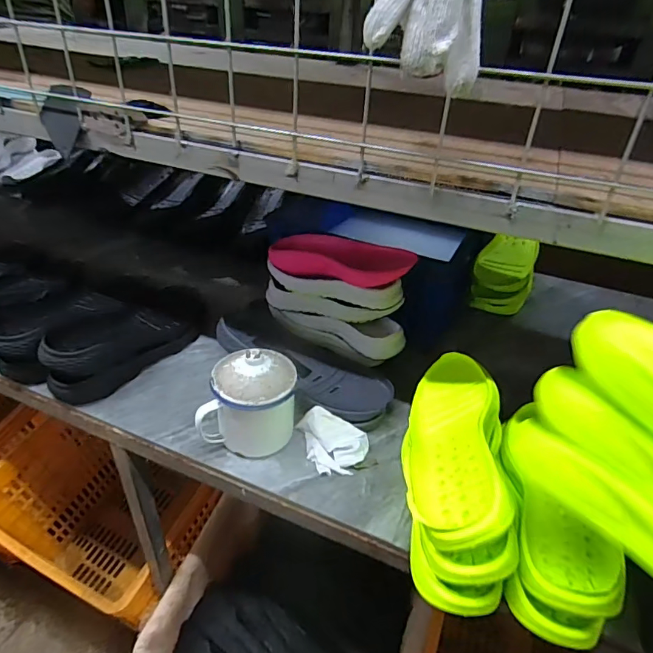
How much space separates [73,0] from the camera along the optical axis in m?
1.974

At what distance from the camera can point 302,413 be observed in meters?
0.643

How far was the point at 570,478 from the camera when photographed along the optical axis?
36.5cm

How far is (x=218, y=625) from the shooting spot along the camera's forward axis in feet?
2.947

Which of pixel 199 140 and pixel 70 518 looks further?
pixel 70 518

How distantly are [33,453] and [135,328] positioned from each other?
0.676 m

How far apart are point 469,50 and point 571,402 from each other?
27.9 cm

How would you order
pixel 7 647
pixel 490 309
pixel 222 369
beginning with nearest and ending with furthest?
pixel 222 369 → pixel 490 309 → pixel 7 647

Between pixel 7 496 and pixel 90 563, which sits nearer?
pixel 7 496

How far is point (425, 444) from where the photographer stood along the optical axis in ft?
1.792

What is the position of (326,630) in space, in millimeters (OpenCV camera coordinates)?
(1, 549, 843)

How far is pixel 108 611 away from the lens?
2.809ft

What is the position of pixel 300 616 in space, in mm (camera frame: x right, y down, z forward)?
(-48, 531, 855)

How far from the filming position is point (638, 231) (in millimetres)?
367

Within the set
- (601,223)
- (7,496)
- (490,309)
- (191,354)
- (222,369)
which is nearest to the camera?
(601,223)

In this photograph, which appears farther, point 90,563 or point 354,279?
point 90,563

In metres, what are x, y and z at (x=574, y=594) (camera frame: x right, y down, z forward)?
(0.211, 0.228, 0.397)

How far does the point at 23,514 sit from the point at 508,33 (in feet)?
8.018

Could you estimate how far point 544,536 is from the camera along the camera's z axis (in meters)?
0.466

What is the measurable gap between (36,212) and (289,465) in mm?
1130

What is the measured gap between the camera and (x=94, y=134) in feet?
1.757

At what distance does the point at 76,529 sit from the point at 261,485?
1058 mm

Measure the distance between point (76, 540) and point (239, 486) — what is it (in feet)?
3.405
